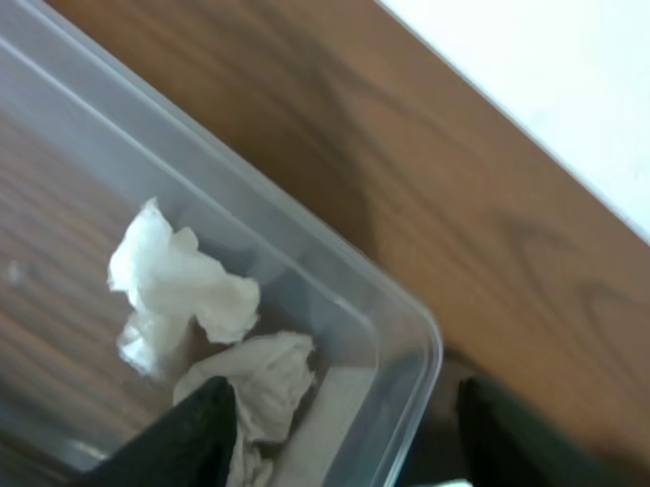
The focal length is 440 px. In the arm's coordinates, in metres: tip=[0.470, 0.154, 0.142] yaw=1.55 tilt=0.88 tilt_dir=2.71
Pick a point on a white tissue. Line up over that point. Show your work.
White tissue: at (278, 363)
Going straight down, the gripper lands at: (214, 396)
Offset right in the image ≈ 0.024 m
Offset up in the image ≈ 0.015 m
Image right, in the arm's axes = (cos(yaw), sin(yaw)) = (cos(1.55), sin(1.55)) = (0.021, 1.000)
Image up, in the arm's axes = (-sin(yaw), cos(yaw)) = (-1.000, 0.021)
Move = offset right × image right + offset up × image up = 0.024 × (0.021, 1.000) + 0.015 × (-1.000, 0.021) = (-0.014, 0.024) m
Goal = tip + move = (0.470, 0.154) + (-0.014, 0.024) = (0.456, 0.178) m
Distance to move = √((-0.014)² + 0.024²) = 0.028 m
Lined up already (within 0.02 m)? 0.028 ≥ 0.02, so no
